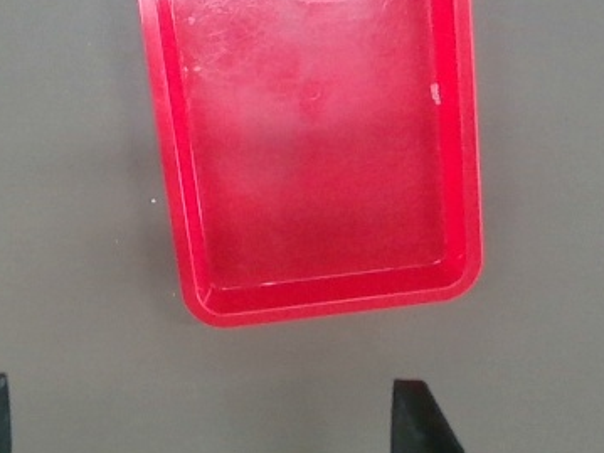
Input: fingertips to the tray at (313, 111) under 600 millimeters? Write 1 for yes and 0 for no.
Output: 1
